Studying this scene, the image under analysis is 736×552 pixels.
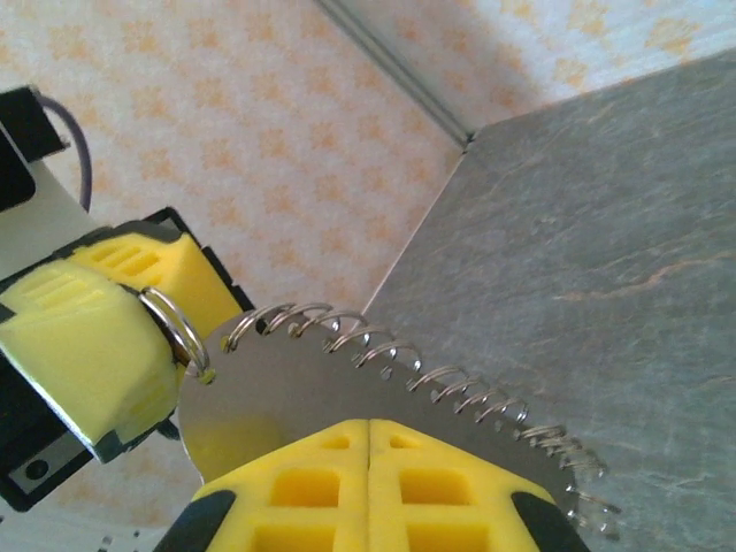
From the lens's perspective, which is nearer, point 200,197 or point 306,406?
point 306,406

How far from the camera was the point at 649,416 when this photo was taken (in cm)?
32.5

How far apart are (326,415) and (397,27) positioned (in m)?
0.796

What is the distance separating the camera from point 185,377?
0.318ft

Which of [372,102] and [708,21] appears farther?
[372,102]

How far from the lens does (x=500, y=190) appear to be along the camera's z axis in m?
0.661

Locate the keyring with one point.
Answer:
(283, 385)

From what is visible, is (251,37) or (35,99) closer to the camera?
(35,99)

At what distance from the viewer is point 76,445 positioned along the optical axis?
15.4 cm

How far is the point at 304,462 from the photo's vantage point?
0.236ft

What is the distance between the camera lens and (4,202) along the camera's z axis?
0.465ft

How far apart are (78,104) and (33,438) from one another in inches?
26.28

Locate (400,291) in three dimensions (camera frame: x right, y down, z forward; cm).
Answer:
(4.5, 3.1, 72.0)

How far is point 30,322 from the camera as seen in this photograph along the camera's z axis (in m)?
0.098

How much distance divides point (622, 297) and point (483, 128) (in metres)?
0.522

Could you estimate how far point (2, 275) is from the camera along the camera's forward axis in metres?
0.144

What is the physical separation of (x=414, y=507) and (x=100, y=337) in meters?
0.076

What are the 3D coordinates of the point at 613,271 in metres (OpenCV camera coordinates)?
(0.228, 0.000, 0.422)
